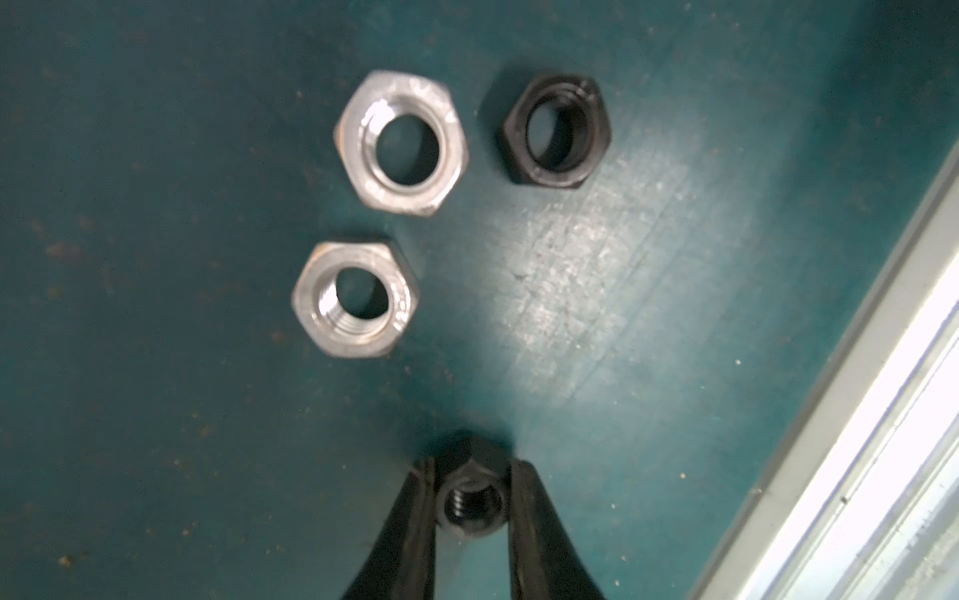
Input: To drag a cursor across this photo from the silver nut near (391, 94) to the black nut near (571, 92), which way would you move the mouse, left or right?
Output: Right.
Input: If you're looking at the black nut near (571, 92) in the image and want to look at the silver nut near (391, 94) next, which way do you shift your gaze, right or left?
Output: Left.
